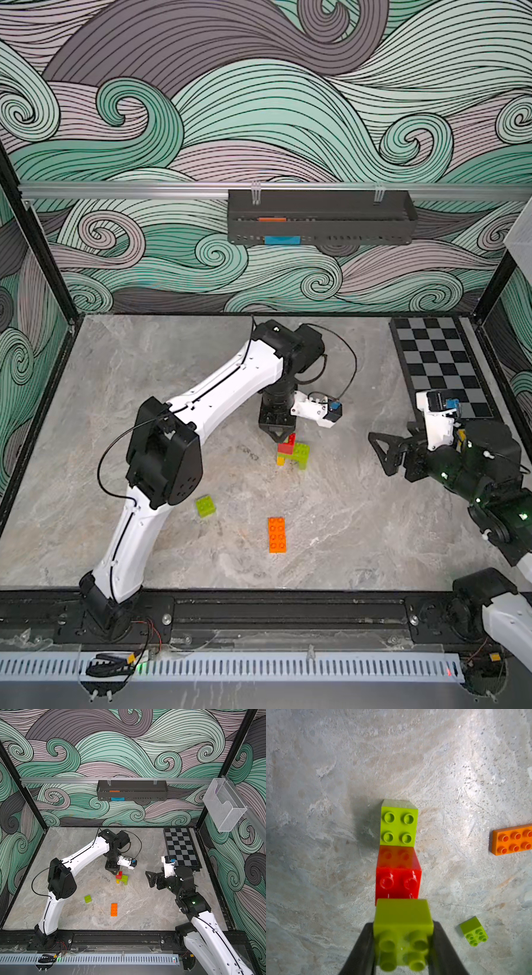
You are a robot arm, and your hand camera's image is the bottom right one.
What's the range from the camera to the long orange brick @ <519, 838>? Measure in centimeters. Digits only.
19.3

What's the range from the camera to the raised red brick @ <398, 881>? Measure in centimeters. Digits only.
11.3

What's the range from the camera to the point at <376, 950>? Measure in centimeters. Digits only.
8.0

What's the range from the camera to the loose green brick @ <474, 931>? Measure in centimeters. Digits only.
24.3

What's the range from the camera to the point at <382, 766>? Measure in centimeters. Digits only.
16.7

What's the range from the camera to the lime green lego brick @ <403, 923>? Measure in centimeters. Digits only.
7.7

